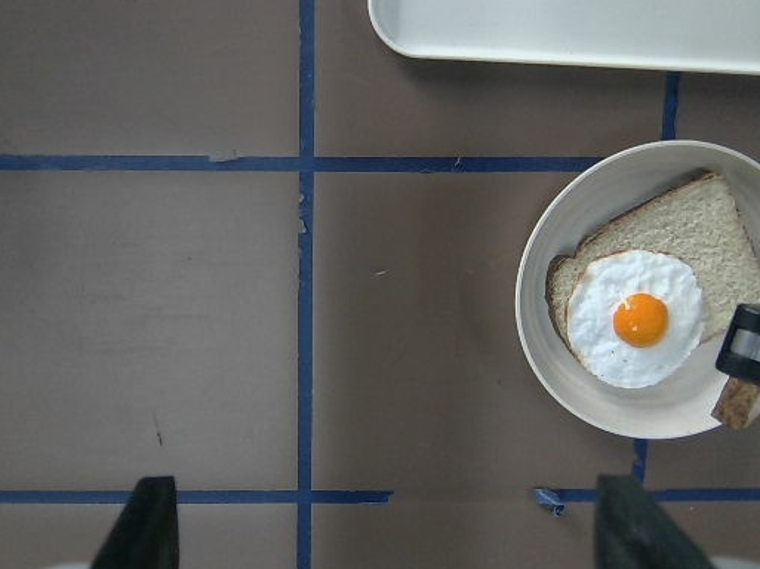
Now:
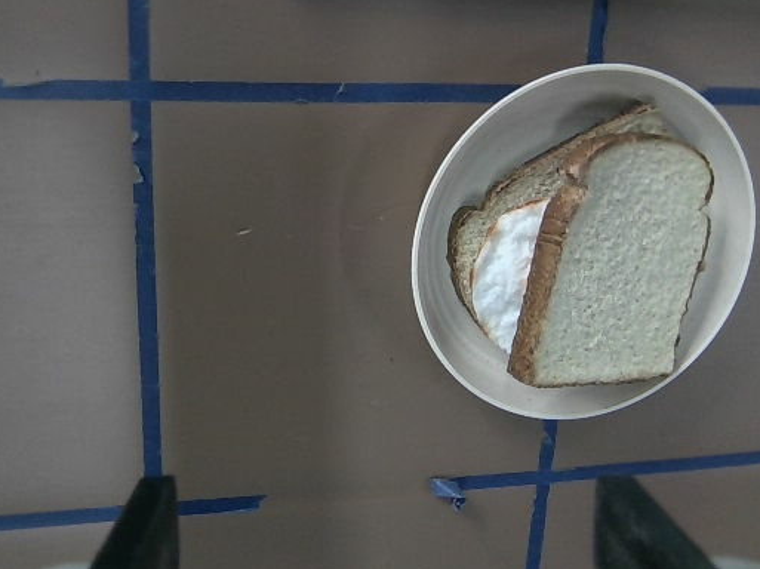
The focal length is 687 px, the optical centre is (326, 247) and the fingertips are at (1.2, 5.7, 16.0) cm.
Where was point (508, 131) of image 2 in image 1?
[595, 194]
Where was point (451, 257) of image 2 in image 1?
[548, 296]
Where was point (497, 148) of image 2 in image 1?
[586, 208]
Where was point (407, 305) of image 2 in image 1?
[512, 335]
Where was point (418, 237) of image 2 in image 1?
[520, 280]
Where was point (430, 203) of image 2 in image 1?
[530, 252]
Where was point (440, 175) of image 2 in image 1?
[538, 229]
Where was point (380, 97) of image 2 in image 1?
[488, 167]
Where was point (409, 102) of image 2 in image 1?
[513, 172]
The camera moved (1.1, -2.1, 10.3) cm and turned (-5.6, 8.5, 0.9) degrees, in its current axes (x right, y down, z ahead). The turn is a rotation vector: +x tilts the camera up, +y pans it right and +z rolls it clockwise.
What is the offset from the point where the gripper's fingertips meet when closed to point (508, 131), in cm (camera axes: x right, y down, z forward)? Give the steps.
In image 1: (595, 194)
Lens distortion: small
With the camera's turn undone = (595, 194) rotated by (5.6, -8.5, -0.9) degrees = (484, 126)
Disparity in x = 484 - 508 = -24 px
Pixels from centre = 484 - 326 = 158 px
Depth = (focal length × move right - pixels from centre × move ahead) / disparity = (687 × 1.1 - 158 × 10.3) / (-24) = (755.7 - 1627.4) / (-24) = -871.7 / (-24) = 36.3 cm
Right of the camera = (x - centre x) × depth / focal length = (508 - 326) × 36.3 / 687 = 9.6 cm
Down from the camera = (y - centre y) × depth / focal length = (131 - 247) × 36.3 / 687 = -6.1 cm
Offset = (right, down, depth) - fingertips = (9.6, -6.1, 36.3) - (1.2, 5.7, 16.0) = (8.4, -11.8, 20.3) cm
Would the fingertips close on that exact spot? no
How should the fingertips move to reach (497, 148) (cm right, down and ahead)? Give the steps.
In image 1: (586, 208)
Lens distortion: small
With the camera's turn undone = (586, 208) rotated by (5.6, -8.5, -0.9) degrees = (476, 140)
Disparity in x = 476 - 497 = -21 px
Pixels from centre = 476 - 326 = 150 px
Depth = (focal length × move right - pixels from centre × move ahead) / disparity = (687 × 1.1 - 150 × 10.3) / (-21) = (755.7 - 1545) / (-21) = -789.3 / (-21) = 37.6 cm
Right of the camera = (x - centre x) × depth / focal length = (497 - 326) × 37.6 / 687 = 9.4 cm
Down from the camera = (y - centre y) × depth / focal length = (148 - 247) × 37.6 / 687 = -5.4 cm
Offset = (right, down, depth) - fingertips = (9.4, -5.4, 37.6) - (1.2, 5.7, 16.0) = (8.2, -11.1, 21.6) cm
Would the fingertips close on that exact spot? no
